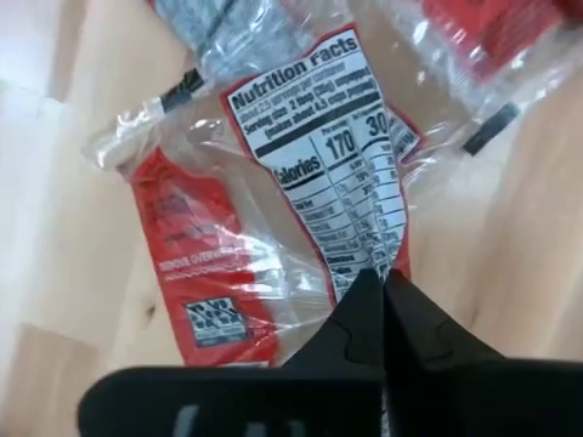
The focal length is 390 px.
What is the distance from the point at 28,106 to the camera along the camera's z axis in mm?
172

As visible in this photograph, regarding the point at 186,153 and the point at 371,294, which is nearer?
the point at 371,294

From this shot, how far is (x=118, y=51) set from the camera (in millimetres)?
166

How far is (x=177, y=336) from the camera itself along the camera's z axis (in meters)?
0.158

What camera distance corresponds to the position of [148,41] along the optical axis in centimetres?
16.4

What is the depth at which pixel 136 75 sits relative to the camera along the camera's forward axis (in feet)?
0.542

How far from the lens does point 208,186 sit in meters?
0.152

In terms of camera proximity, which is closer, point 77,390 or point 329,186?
point 329,186

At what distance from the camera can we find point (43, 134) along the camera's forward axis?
172mm

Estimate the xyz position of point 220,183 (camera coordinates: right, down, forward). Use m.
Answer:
(-0.026, -0.013, 0.151)

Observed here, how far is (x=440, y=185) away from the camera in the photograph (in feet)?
0.490

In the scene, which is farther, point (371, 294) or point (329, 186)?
point (329, 186)

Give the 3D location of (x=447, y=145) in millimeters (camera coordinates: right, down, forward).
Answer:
(59, -28, 143)

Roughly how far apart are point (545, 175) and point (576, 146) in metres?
0.016

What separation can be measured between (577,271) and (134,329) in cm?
18.1

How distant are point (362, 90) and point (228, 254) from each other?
0.077 meters

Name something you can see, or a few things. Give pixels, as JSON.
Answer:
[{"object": "nutrition panel", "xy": [369, 249]}]
